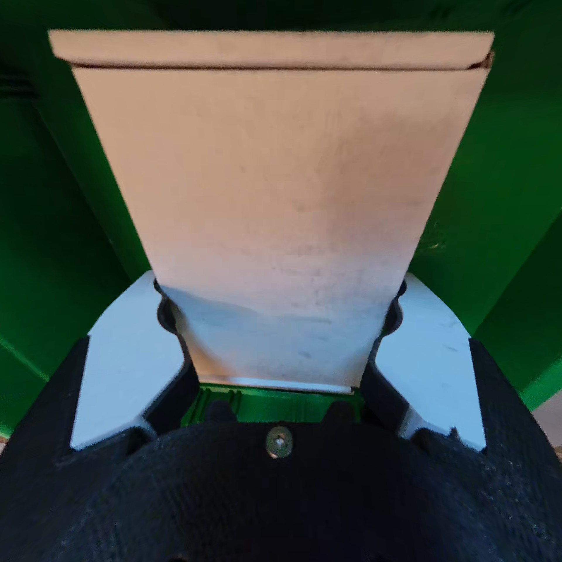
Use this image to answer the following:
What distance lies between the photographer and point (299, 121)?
6.3cm

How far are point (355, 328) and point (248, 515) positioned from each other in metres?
0.085

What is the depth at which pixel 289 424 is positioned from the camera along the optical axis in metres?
0.053

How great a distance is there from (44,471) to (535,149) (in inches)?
7.88

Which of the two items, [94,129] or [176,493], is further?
[94,129]

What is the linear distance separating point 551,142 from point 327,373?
153 mm

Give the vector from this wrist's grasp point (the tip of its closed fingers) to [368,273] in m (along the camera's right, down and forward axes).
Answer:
(0.035, 0.006, -0.052)

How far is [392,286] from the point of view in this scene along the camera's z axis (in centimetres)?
9.6

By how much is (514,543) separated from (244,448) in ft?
0.162

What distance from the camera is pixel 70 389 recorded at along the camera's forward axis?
0.063 metres

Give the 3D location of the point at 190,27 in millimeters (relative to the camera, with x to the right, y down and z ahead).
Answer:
(-36, -100, 93)

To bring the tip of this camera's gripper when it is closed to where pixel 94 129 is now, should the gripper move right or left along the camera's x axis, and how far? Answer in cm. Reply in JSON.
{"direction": "left", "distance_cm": 9.2}

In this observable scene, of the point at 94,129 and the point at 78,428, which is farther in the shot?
the point at 94,129

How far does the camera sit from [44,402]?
2.39 inches

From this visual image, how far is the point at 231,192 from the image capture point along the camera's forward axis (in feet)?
0.249

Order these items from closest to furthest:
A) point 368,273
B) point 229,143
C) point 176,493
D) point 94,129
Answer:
point 176,493
point 229,143
point 368,273
point 94,129

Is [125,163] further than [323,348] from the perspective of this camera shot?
No

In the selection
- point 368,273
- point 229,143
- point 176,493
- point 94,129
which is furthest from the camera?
point 94,129

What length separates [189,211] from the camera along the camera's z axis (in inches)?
3.18

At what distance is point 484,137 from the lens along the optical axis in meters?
0.106

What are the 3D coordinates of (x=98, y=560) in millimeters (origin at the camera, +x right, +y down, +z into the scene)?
(-28, 43, 36)

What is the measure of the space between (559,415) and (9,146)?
0.472 metres

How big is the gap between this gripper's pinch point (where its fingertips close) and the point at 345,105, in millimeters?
93

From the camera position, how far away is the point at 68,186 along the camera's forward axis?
0.430 ft

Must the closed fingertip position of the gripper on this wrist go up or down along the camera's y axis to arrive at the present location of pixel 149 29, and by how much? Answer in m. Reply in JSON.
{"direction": "up", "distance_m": 0.092}

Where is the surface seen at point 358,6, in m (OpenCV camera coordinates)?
(0.027, -0.097, 0.084)

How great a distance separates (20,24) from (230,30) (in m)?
0.086
